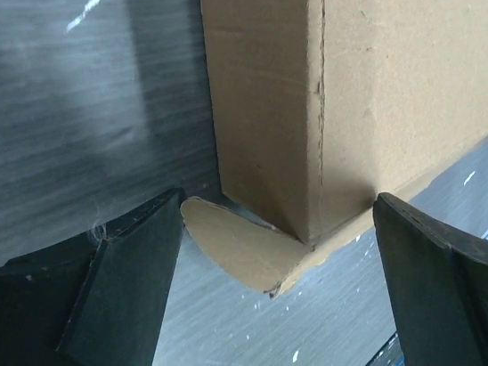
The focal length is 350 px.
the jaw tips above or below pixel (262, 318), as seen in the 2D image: Above.
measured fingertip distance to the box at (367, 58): 66 mm.
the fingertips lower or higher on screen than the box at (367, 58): Lower.
